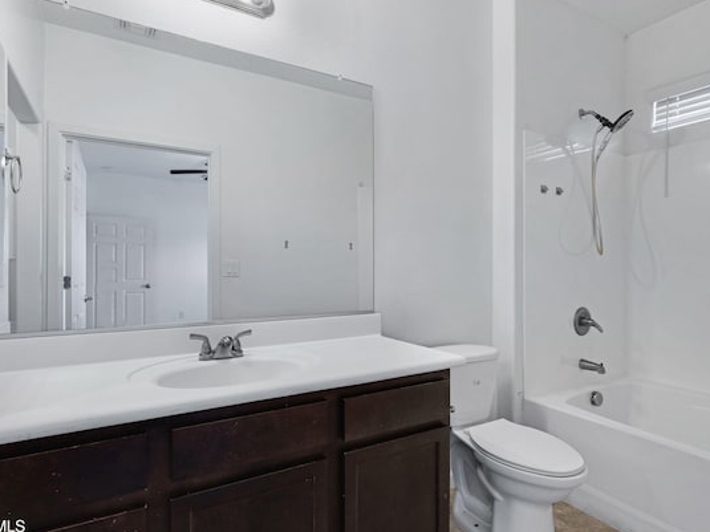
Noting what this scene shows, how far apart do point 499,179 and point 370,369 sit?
1486 mm

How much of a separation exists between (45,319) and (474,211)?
1.89 meters

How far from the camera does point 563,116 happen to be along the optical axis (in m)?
2.33

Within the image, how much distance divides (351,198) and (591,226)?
158 cm

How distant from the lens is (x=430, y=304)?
78.5 inches

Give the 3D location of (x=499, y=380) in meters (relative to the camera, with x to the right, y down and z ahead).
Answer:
(0.77, 0.61, 2.16)

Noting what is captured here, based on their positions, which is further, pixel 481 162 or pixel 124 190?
pixel 481 162

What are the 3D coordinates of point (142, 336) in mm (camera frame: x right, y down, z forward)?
(-700, 232, 1335)

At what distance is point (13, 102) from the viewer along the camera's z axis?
124cm

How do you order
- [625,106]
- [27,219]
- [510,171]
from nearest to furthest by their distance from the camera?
[27,219], [510,171], [625,106]

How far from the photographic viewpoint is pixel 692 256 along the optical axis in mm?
2337

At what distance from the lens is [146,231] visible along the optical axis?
147 cm

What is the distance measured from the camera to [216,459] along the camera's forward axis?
94cm

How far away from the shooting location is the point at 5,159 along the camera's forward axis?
122cm

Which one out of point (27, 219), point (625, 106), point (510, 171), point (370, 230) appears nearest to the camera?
point (27, 219)

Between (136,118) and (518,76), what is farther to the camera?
(518,76)

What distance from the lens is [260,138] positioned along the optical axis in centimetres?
160

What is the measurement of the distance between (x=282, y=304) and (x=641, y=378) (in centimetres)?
234

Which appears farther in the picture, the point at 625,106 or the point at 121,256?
the point at 625,106

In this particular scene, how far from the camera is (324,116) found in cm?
173

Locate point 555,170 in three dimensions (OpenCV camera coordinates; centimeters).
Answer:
(112, -53, 227)

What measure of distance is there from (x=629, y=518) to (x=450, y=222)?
1.53m

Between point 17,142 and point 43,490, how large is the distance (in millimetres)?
1021
